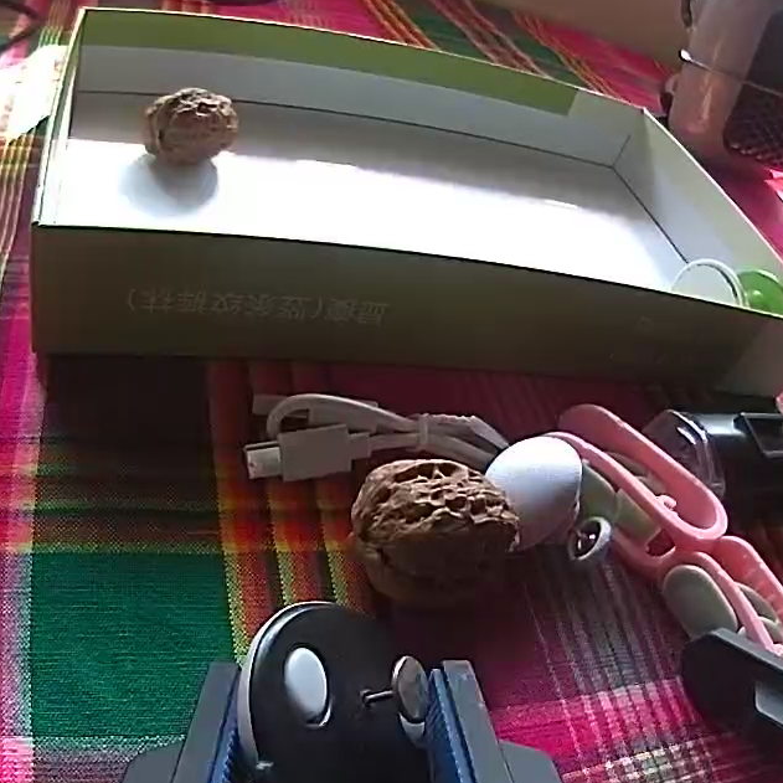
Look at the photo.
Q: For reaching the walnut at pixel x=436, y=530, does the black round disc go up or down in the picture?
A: up
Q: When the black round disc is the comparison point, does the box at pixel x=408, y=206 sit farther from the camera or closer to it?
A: farther
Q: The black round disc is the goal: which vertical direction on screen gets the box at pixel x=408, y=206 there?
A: down
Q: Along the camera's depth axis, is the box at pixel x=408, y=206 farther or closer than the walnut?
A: farther
